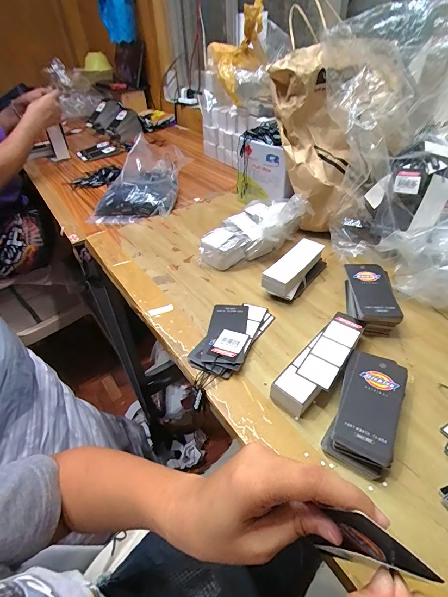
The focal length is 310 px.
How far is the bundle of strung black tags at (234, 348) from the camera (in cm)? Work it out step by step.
Opposite edges: (263, 307), (194, 408)
Actual size ~ 15.3 cm
Apparent size = sqrt((263 - 194)**2 + (408 - 307)**2) = 122 px
Distance from the camera = focal length * actual size / apparent size = 310 * 15.3 / 122 = 38.9 cm
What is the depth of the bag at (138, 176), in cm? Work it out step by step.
Opposite edges: (170, 145), (122, 224)
Actual size ~ 21.8 cm
Apparent size = sqrt((170 - 122)**2 + (224 - 145)**2) = 92 px
Distance from the camera = focal length * actual size / apparent size = 310 * 21.8 / 92 = 73.5 cm
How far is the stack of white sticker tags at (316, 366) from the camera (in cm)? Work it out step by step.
Opposite edges: (359, 323), (281, 408)
Actual size ~ 13.2 cm
Apparent size = sqrt((359 - 281)**2 + (408 - 323)**2) = 115 px
Distance from the camera = focal length * actual size / apparent size = 310 * 13.2 / 115 = 35.6 cm
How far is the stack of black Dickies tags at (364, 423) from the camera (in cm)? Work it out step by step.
Opposite edges: (387, 359), (350, 470)
Actual size ~ 11.7 cm
Apparent size = sqrt((387 - 350)**2 + (470 - 359)**2) = 117 px
Distance from the camera = focal length * actual size / apparent size = 310 * 11.7 / 117 = 31.0 cm
